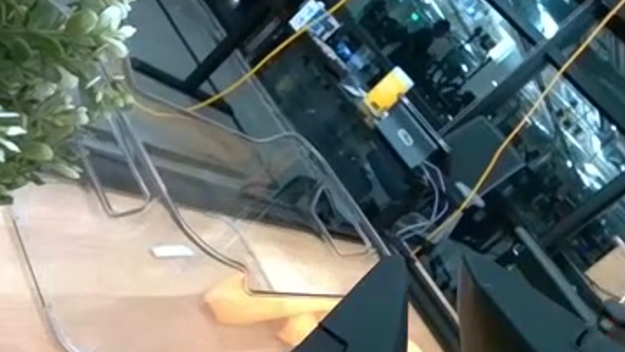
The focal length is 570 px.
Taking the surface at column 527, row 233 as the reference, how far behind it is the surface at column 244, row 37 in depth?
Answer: 1.61 metres.
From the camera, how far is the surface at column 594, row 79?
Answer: 2.59 metres.
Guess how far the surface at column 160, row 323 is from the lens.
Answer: 0.38 metres.
